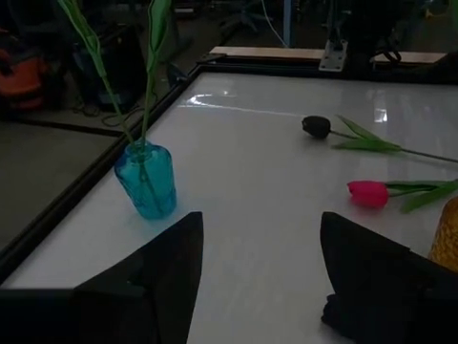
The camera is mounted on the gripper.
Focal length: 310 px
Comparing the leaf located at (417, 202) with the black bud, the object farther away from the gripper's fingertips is the black bud.
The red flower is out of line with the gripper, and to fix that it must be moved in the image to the left.
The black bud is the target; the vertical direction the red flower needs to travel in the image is up.
